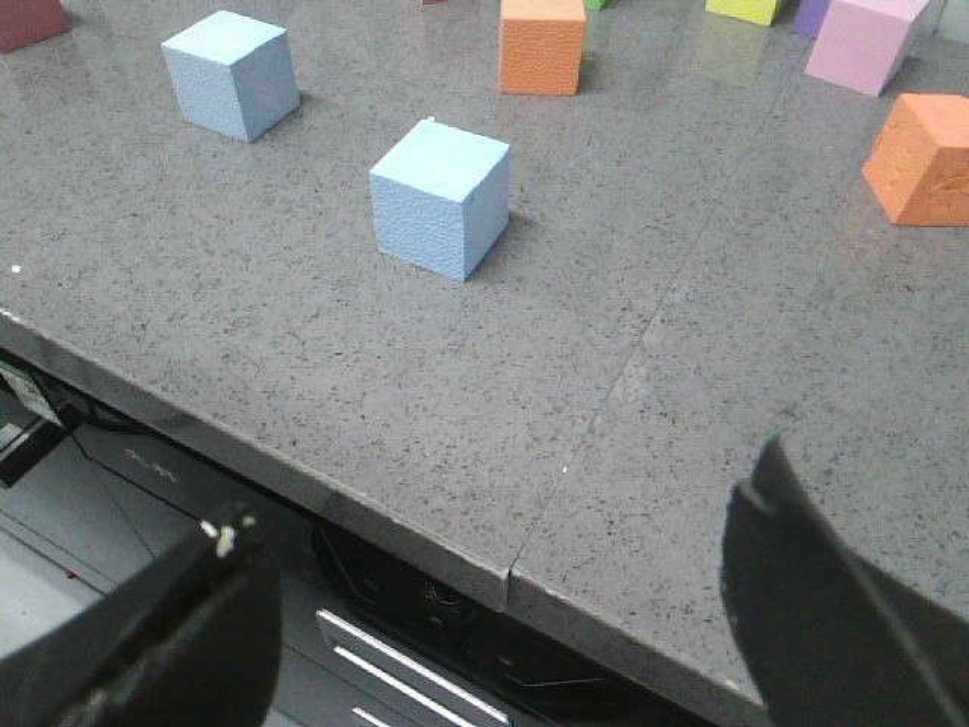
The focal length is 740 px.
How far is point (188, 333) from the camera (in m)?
0.409
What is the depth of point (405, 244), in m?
0.440
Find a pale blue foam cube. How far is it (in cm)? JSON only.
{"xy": [439, 185], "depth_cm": 40.4}
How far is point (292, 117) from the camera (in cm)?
55.5
